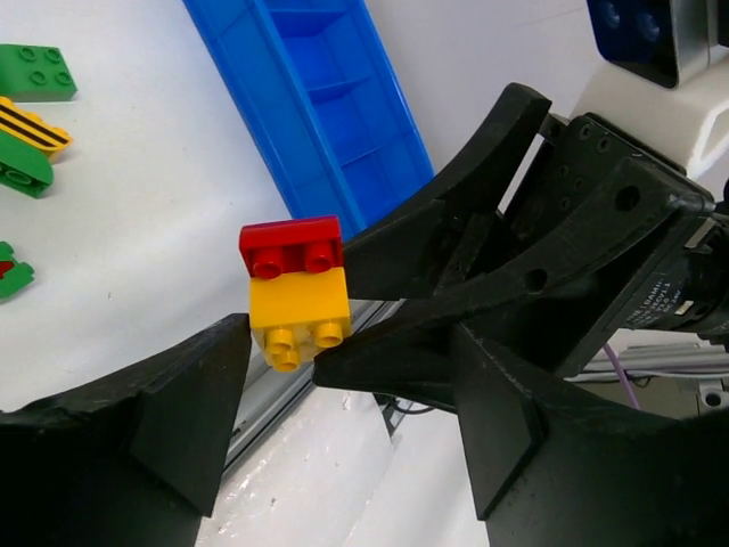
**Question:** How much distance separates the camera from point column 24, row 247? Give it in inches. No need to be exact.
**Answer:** 11 inches

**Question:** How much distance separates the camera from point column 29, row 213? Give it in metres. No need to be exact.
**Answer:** 0.30 metres

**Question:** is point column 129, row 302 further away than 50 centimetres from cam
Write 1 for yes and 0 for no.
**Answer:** 0

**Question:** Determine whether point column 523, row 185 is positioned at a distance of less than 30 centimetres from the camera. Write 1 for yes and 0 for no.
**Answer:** 1

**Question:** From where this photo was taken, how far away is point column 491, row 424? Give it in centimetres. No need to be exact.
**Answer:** 10 centimetres

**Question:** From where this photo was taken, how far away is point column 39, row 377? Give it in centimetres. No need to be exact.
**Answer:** 28 centimetres

